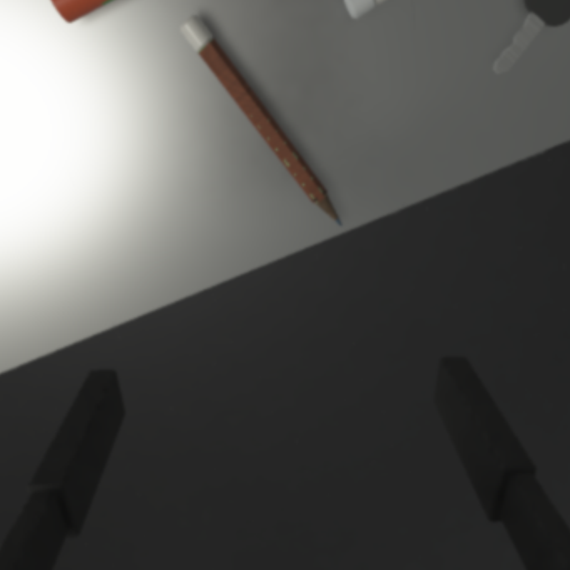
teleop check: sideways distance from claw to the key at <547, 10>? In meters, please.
The left/right gap between the gripper fingers and the key at <547, 10> measures 0.116 meters to the right.
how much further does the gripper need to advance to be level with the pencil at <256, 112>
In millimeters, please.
The along-axis distance from the fingertips to the pencil at <256, 112> works out to 120 millimeters.
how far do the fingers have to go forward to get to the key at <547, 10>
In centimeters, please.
The axial distance from the jaws to the key at <547, 10> is 12.6 centimeters.
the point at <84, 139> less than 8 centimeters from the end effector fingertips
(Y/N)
N
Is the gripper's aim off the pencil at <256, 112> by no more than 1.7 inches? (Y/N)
N
